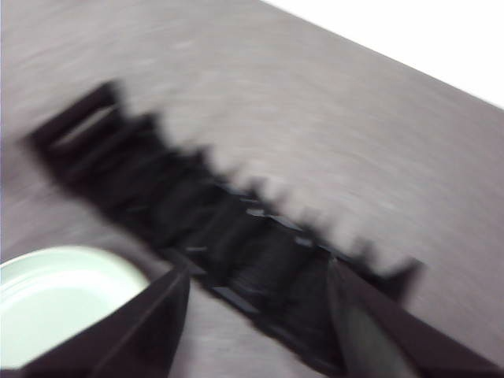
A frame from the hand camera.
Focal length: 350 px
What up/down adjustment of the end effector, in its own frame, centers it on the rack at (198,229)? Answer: Down 0.11 m.
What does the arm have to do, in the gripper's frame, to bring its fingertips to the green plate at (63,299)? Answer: Left 0.19 m, down 0.16 m, forward 0.18 m.
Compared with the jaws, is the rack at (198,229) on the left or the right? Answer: Left.
